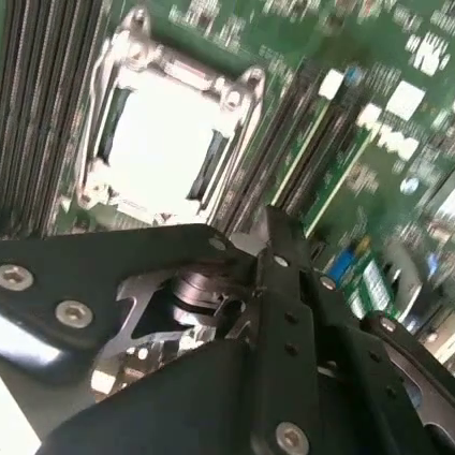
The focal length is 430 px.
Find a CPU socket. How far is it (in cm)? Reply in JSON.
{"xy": [172, 126], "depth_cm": 20.0}
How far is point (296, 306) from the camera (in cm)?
10.2
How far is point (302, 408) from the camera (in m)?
0.07
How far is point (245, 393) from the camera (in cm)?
7.6
